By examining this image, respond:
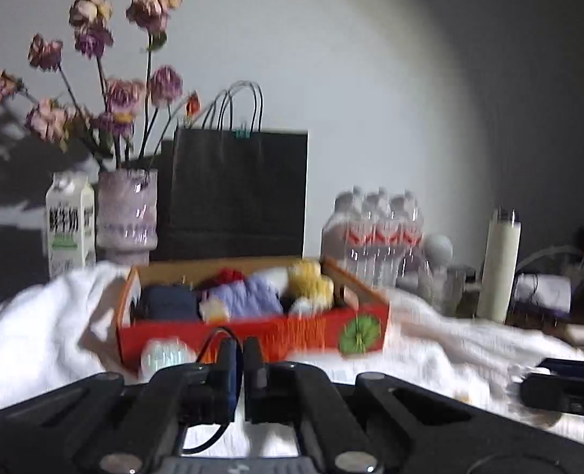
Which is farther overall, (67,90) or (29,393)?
(67,90)

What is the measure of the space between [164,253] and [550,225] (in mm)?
1054

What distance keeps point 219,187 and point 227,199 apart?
1.07 inches

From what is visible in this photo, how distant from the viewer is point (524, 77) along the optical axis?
36.80 inches

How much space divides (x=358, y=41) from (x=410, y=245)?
0.474 m

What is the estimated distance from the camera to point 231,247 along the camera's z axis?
2.416ft

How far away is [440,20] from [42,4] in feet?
3.136

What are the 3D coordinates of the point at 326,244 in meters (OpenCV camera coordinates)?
(0.077, 0.017, 0.887)

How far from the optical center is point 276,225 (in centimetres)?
74.3

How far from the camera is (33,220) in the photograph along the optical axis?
75.1 cm

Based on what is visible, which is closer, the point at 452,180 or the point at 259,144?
the point at 259,144

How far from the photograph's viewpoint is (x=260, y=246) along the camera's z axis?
74.5cm

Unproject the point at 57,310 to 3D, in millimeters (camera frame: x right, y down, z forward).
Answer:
(-304, 97, 454)

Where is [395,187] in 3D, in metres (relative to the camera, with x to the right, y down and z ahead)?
(0.239, -0.112, 0.896)

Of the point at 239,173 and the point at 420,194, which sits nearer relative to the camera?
the point at 239,173

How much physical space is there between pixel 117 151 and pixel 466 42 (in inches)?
34.53

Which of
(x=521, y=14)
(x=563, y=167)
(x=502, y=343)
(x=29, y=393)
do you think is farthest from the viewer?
(x=563, y=167)

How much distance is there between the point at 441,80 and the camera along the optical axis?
0.885 meters

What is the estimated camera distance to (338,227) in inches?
34.56

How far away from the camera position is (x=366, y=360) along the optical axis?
1.591 feet

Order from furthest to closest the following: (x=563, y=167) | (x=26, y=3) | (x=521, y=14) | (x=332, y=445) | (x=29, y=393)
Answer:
(x=563, y=167) → (x=521, y=14) → (x=26, y=3) → (x=29, y=393) → (x=332, y=445)

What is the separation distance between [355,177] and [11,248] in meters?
0.795

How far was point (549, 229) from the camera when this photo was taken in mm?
1018
